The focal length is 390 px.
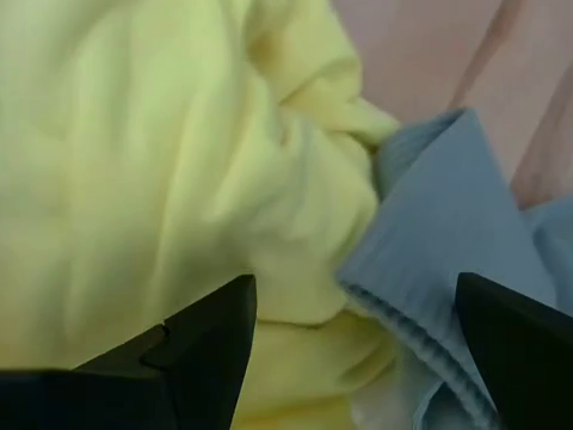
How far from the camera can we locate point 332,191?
124mm

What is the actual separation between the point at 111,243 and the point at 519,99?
20.4 centimetres

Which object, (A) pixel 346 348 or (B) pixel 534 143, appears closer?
(A) pixel 346 348

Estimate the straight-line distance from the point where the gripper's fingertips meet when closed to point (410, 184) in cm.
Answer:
4.2

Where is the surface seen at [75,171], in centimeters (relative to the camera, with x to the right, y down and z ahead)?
(-6.0, -1.3, 11.6)

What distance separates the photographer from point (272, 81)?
0.467 ft

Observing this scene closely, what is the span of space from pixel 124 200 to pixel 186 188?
19mm

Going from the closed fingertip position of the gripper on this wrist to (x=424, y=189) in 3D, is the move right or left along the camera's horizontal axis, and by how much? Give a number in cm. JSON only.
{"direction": "right", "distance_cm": 2.8}

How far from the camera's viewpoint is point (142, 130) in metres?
0.115

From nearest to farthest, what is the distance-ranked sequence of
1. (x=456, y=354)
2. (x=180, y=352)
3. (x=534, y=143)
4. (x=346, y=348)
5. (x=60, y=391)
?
1. (x=60, y=391)
2. (x=180, y=352)
3. (x=456, y=354)
4. (x=346, y=348)
5. (x=534, y=143)

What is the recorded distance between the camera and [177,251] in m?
0.116

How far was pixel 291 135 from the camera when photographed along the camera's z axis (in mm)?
120

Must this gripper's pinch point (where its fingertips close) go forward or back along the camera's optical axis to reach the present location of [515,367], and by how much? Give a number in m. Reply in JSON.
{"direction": "back", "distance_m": 0.032}

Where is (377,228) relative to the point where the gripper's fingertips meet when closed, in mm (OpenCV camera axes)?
(9, -16, 8)

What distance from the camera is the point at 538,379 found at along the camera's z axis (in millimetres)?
69

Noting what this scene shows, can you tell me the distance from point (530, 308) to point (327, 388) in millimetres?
84

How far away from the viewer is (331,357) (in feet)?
0.455

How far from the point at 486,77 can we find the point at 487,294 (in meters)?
0.155

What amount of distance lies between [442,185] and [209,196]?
0.079 meters

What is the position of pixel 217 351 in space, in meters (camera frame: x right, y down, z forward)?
(-0.013, 0.027, 0.078)

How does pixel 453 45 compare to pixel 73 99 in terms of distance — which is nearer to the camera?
pixel 73 99

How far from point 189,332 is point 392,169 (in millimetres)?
100

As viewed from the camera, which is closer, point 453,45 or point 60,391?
point 60,391

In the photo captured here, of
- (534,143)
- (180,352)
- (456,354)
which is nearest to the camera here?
(180,352)

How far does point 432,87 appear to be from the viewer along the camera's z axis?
197mm

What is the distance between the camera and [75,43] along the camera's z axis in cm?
11.5

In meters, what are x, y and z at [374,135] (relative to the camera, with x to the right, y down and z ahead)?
(0.036, -0.033, 0.156)
